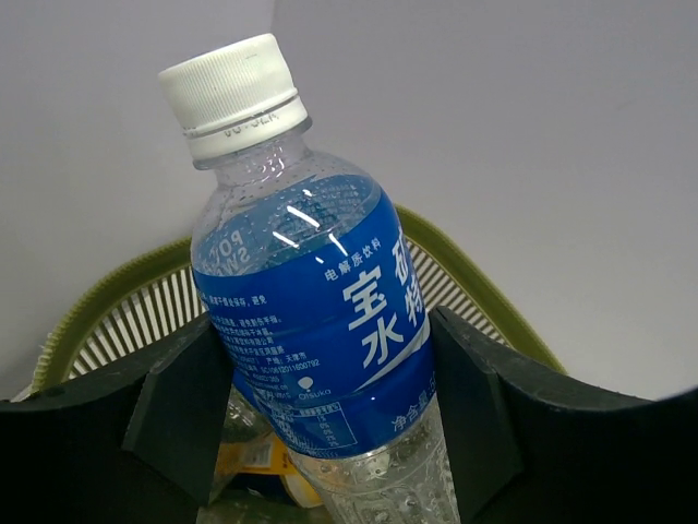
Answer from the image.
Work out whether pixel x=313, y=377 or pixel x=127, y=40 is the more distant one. Pixel x=127, y=40.
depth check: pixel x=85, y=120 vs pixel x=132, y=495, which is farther Pixel x=85, y=120.
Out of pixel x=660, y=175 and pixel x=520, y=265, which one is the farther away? Pixel x=520, y=265.
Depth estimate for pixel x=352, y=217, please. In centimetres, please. 10.6 centimetres.
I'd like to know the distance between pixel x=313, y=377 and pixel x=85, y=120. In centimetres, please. 33.7 centimetres.
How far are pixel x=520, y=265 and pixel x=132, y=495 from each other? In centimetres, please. 47.9 centimetres.
